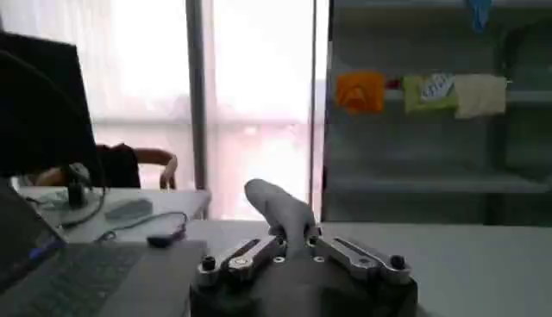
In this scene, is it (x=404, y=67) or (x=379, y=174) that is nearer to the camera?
(x=379, y=174)

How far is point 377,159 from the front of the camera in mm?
1496

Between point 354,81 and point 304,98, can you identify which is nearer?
point 354,81

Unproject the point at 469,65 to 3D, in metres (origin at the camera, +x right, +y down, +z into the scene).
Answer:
(0.965, -0.486, 1.413)

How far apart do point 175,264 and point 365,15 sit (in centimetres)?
116.6

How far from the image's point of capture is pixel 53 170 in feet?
4.33

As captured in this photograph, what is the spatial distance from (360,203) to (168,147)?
1.21 metres

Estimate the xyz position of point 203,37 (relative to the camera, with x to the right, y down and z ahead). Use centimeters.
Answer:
(-42.5, -72.6, 165.1)

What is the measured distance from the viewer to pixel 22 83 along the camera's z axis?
0.67m

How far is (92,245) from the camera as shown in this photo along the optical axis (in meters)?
0.49

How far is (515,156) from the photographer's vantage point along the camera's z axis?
4.329 feet

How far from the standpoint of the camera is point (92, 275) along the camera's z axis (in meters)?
0.41

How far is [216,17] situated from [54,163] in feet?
4.06

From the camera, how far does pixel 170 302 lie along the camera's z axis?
363 mm

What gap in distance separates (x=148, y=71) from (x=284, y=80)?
828 mm

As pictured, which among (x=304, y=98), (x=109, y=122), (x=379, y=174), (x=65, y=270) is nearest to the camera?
(x=65, y=270)

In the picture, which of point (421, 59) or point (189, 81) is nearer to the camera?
point (421, 59)

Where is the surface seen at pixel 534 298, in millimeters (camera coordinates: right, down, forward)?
(355, 188, 392)

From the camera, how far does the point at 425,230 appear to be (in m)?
0.59

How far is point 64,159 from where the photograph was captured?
759mm

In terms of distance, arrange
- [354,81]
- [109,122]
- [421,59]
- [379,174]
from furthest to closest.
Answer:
[109,122], [421,59], [379,174], [354,81]

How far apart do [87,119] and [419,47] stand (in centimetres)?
145.8

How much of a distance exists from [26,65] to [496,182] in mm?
1580
